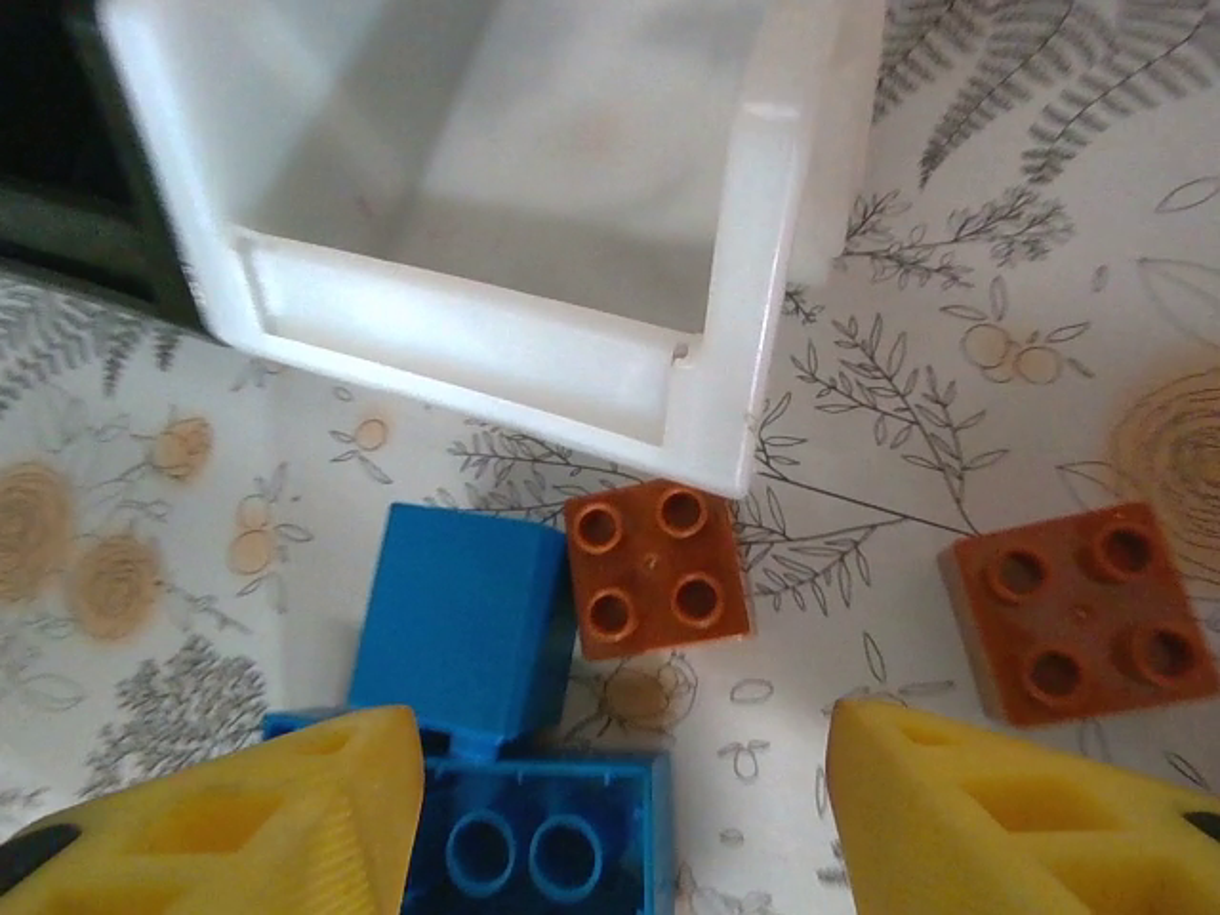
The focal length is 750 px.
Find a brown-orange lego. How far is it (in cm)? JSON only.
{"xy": [654, 565], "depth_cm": 13.8}
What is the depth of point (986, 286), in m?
0.155
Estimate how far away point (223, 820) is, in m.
0.072
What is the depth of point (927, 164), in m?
0.164
